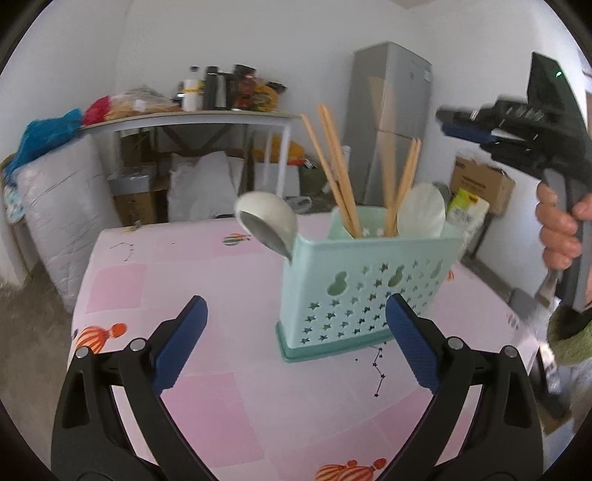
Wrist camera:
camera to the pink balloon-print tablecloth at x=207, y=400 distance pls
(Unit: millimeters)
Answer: ~155 mm
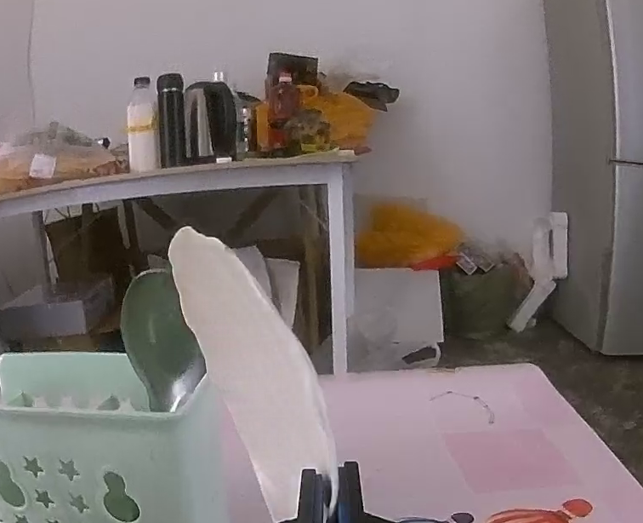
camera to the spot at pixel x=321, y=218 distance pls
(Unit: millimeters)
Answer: ~1994 mm
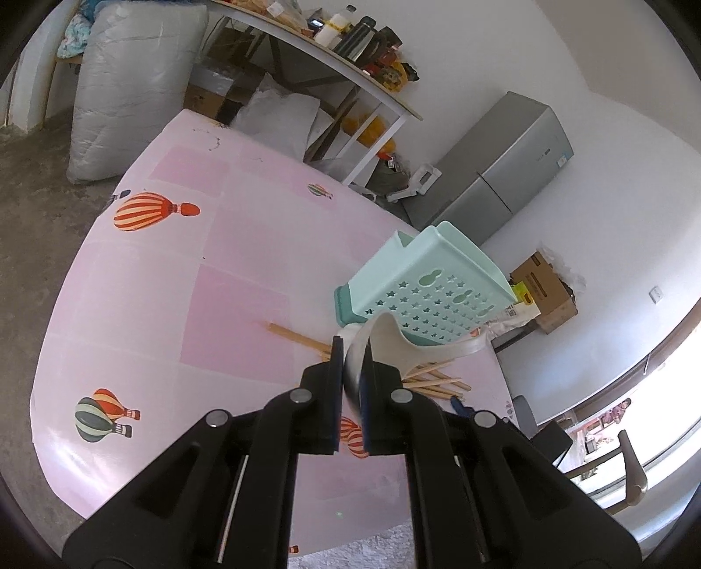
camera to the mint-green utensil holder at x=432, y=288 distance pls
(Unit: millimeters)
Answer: ~259 mm
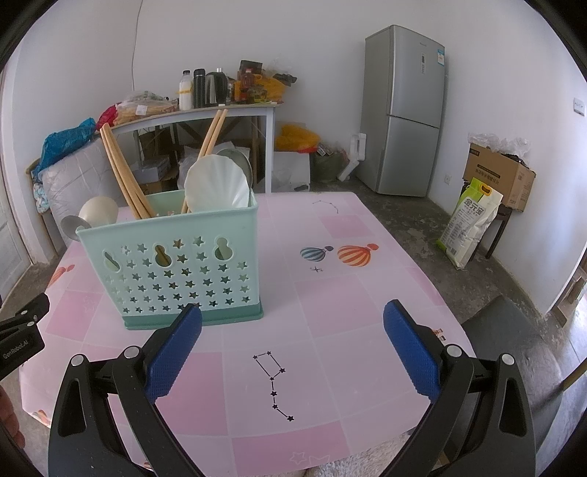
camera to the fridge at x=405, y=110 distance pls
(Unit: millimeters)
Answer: ~1532 mm
